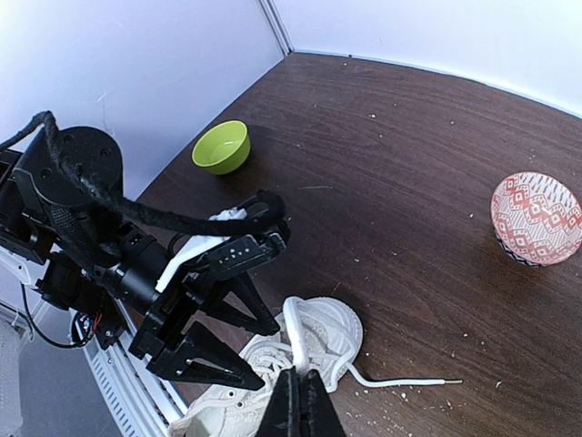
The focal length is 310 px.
depth of the surface at [328, 28]
I need it in metres. Format: JSON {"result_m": 0.652}
depth of the surface at [125, 259]
I need it in metres. Format: JSON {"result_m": 0.200}
depth of the surface at [95, 386]
I need it in metres. Format: JSON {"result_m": 0.386}
depth of the surface at [49, 75]
I need it in metres. Format: JSON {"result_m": 0.428}
depth of the surface at [396, 295]
I need it in metres. Format: JSON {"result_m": 0.333}
depth of the surface at [117, 109]
I need it in metres. Format: JSON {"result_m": 0.570}
